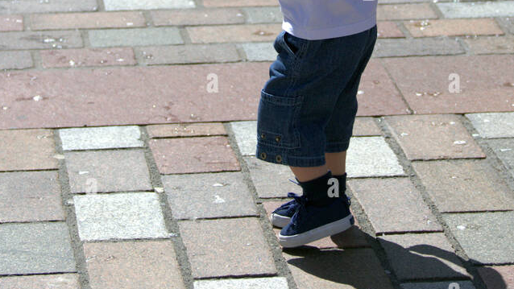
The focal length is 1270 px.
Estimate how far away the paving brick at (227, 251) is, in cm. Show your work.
Endpoints: (186, 249), (269, 246)
Physical span ~ 21.1 cm
Span in the image = sqrt((269 - 186)**2 + (249 - 246)**2) = 83 px
Depth = focal length * physical span / span in the image = 1270 * 21.1 / 83 = 322.9 cm
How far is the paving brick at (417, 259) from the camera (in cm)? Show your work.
Endpoints: (377, 238), (469, 277)
Physical span ~ 25.5 cm
Span in the image = sqrt((469 - 377)**2 + (277 - 238)**2) = 100 px
Depth = focal length * physical span / span in the image = 1270 * 25.5 / 100 = 323.9 cm
